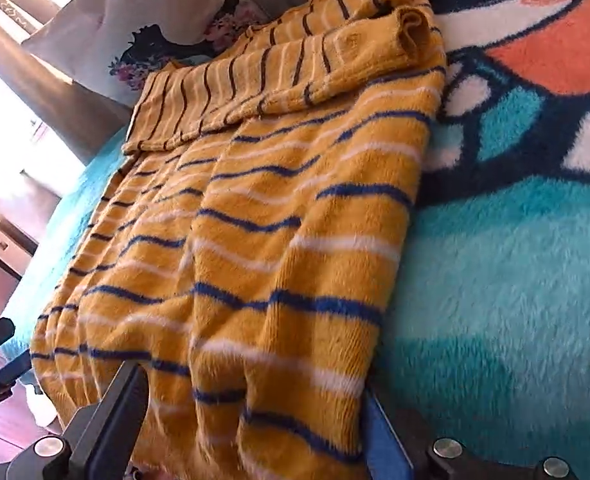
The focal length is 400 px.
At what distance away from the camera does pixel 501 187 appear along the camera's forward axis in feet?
0.415

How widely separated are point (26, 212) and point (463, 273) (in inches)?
54.24

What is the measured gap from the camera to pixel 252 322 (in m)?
0.137

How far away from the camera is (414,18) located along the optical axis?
0.180 m

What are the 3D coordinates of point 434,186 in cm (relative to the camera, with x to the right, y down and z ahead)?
(5.5, -2.1, 14.7)

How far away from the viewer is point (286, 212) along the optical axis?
174 millimetres

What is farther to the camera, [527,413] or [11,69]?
[11,69]

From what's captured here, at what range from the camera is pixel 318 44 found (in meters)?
0.246

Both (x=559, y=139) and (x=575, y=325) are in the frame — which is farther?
(x=559, y=139)

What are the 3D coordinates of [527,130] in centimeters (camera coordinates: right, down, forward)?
(9.4, -4.4, 13.3)

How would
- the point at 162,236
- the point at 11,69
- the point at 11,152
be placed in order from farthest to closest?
the point at 11,152
the point at 11,69
the point at 162,236

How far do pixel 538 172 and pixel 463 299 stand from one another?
2.19 inches

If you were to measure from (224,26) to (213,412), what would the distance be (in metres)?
0.561

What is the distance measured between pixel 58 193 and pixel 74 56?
0.809 m

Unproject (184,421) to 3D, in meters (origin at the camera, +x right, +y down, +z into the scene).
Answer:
(-0.048, 0.081, 0.158)

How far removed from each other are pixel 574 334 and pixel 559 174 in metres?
0.059

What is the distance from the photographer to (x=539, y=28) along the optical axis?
0.163 metres

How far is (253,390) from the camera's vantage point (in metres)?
0.123

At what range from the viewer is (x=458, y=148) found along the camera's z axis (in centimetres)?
15.1

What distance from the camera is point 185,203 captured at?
0.242 m

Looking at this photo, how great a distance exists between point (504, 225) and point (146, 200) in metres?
0.281

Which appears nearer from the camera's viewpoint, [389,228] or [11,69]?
[389,228]

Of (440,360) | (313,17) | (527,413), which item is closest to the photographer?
(527,413)
